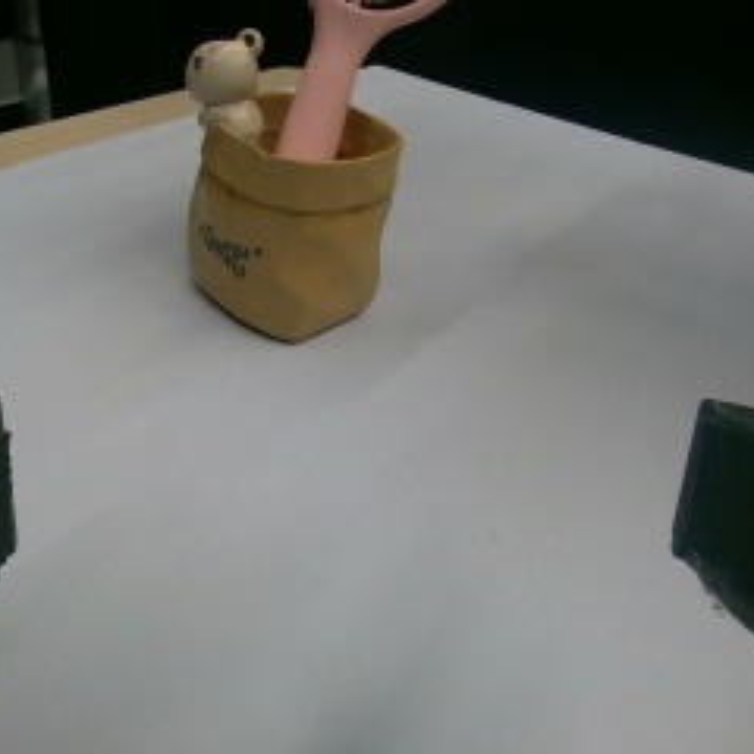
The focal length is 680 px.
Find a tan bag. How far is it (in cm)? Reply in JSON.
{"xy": [290, 215], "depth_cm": 24.5}
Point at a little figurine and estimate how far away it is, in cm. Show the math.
Position in the image: (221, 70)
Edges: (186, 84), (256, 84)
Apparent size = 256 − 186 = 70 px
Real size ≈ 2.5 cm
Depth = focal length × real size ÷ apparent size = 680 × 2.5 ÷ 70 = 24.3 cm
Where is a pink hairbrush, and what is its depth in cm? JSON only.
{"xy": [318, 127], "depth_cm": 26.3}
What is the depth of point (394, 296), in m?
0.32
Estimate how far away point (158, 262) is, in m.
0.32
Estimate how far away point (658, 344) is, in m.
0.31
